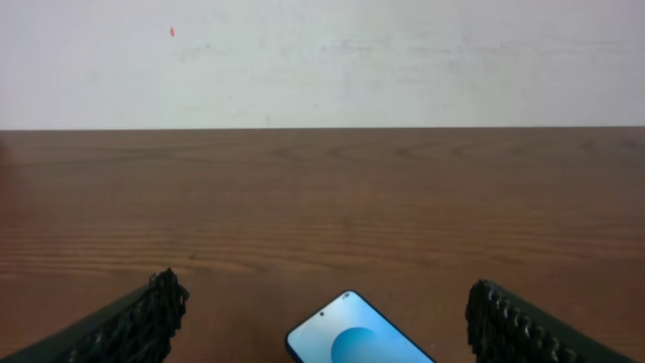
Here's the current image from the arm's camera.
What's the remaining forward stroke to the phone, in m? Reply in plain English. 0.104 metres in the pointing direction.
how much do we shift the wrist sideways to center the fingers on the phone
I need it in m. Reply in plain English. Best guess: 0.017 metres to the right.
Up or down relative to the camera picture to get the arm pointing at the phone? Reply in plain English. It has to go down to point at the phone.
